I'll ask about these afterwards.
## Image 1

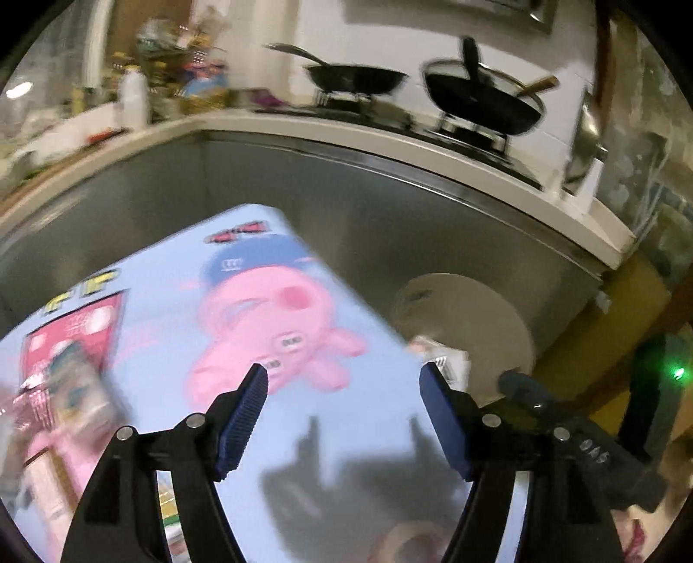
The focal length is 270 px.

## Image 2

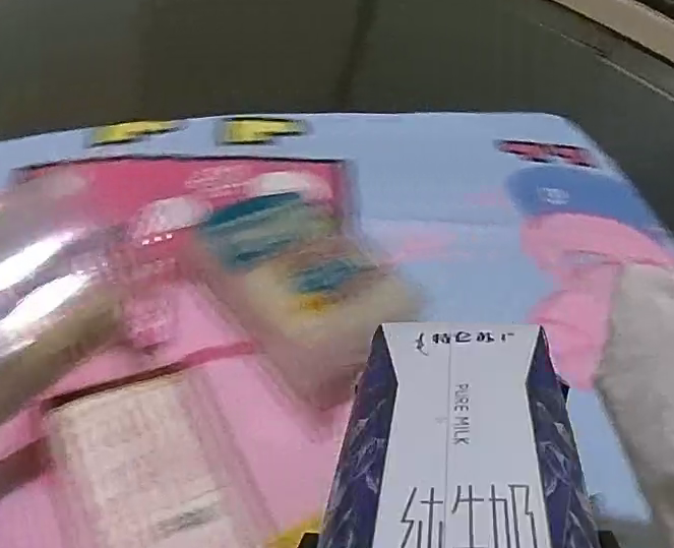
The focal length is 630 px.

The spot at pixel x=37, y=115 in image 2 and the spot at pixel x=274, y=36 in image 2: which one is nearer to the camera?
The spot at pixel x=37, y=115 in image 2.
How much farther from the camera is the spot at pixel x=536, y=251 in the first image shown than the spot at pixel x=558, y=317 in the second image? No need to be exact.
0.09 m.
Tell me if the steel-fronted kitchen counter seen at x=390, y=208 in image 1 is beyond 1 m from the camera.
No.
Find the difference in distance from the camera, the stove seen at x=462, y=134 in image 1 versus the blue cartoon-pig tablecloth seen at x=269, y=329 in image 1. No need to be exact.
Approximately 0.29 m.
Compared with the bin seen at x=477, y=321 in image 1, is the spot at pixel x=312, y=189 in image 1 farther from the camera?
Yes.
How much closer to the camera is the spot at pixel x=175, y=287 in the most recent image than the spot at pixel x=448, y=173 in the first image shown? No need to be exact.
0.13 m.
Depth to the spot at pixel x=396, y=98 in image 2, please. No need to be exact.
Approximately 0.97 m.
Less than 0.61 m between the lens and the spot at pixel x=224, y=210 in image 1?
No.
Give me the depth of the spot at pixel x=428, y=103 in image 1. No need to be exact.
Approximately 0.75 m.
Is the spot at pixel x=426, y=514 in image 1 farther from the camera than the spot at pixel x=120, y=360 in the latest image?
No.
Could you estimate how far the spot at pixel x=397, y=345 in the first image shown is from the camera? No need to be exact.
Approximately 0.25 m.
